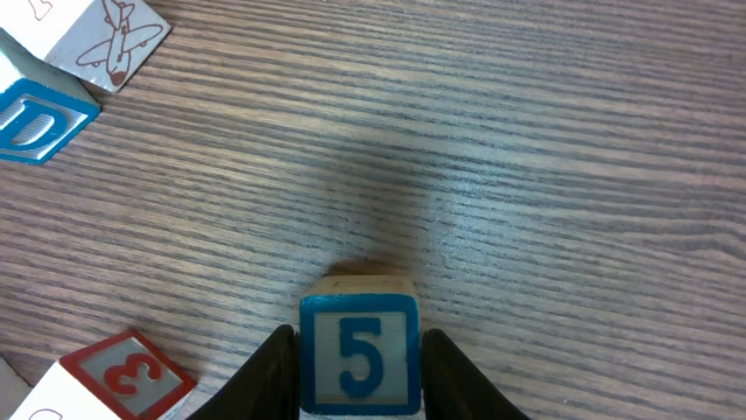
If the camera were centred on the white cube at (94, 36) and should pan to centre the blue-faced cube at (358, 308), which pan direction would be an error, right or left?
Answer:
left
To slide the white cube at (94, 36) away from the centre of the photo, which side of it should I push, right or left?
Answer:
right
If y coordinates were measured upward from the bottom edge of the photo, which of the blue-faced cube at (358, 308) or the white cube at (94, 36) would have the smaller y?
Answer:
the blue-faced cube
